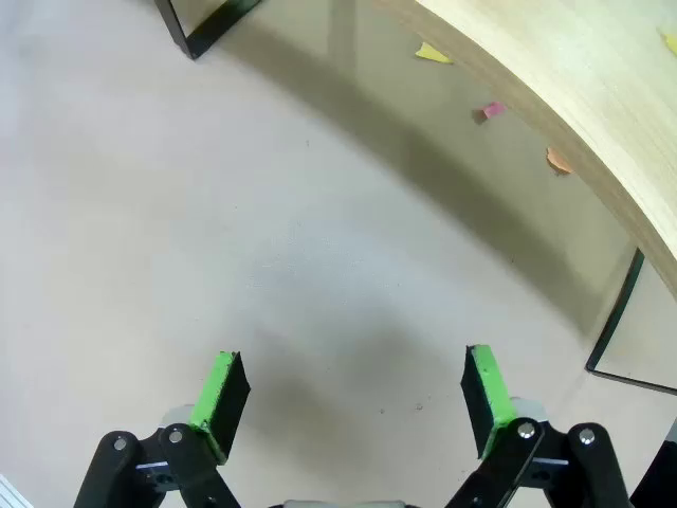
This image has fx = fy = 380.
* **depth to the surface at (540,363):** 25.1 cm
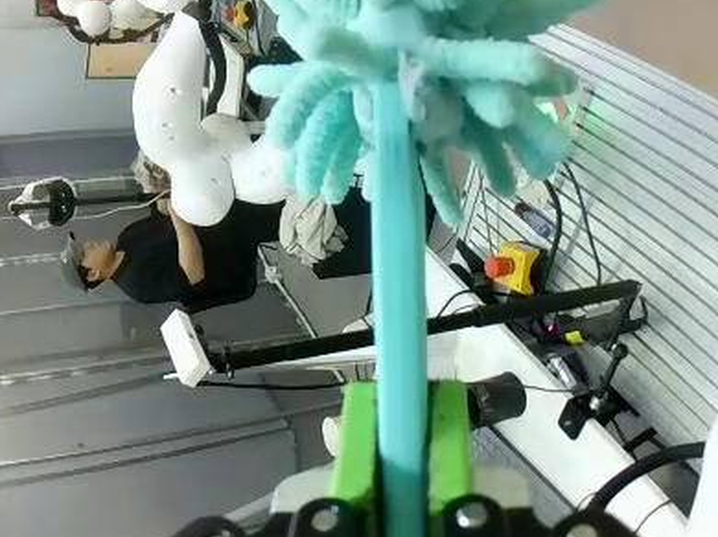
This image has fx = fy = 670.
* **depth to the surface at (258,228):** 291.8 cm
